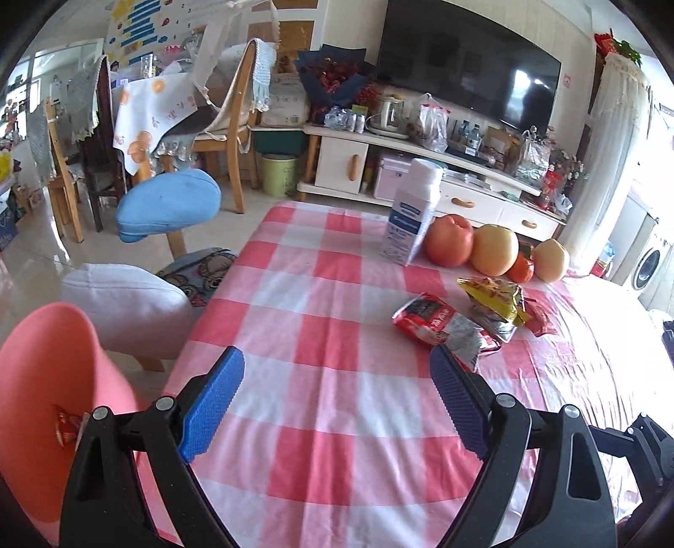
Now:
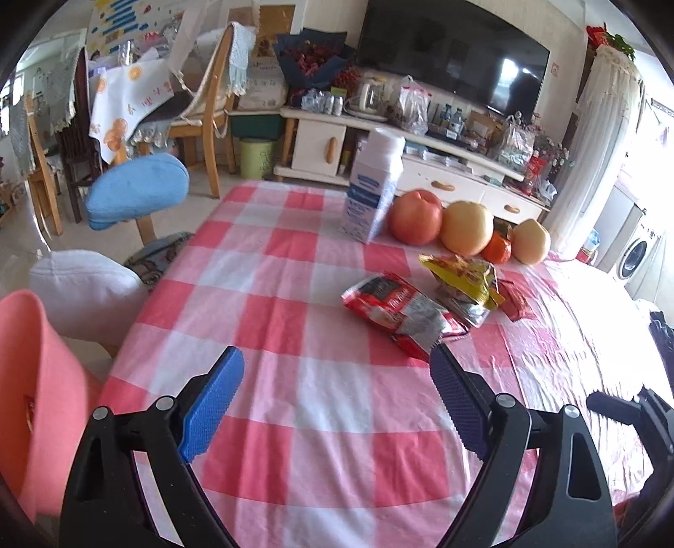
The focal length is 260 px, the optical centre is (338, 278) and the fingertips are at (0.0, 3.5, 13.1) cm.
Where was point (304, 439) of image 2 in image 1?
[365, 445]
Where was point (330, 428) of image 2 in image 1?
[386, 434]
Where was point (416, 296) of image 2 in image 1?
[455, 316]
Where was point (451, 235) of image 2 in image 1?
[481, 257]
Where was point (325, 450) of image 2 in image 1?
[383, 454]
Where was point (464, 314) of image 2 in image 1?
[495, 331]
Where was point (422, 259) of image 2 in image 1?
[459, 282]
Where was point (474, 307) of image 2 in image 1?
[504, 324]
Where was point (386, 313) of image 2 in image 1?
[431, 332]
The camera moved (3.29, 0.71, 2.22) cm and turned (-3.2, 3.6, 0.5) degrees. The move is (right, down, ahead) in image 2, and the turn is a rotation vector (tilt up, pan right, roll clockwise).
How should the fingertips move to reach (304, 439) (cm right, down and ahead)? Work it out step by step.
Same point in image 1: (365, 445)
Lens distortion: too large to triangulate
Depth ~ 14.8 cm
Right of the camera ~ -2.3 cm
Down from the camera ~ 10.7 cm
Offset = (right, down, depth) - fingertips = (-2.3, 10.7, 14.8) - (0.0, 3.5, 13.1) = (-2.3, 7.2, 1.7) cm
Would closing now pinch that exact spot? no
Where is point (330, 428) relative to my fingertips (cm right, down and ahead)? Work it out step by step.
Same point in image 1: (386, 434)
Lens distortion: too large to triangulate
Depth ~ 15.7 cm
Right of the camera ~ -0.6 cm
Down from the camera ~ 10.2 cm
Offset = (right, down, depth) - fingertips = (-0.6, 10.2, 15.7) - (0.0, 3.5, 13.1) = (-0.6, 6.7, 2.6) cm
Would closing now pinch that exact spot? no
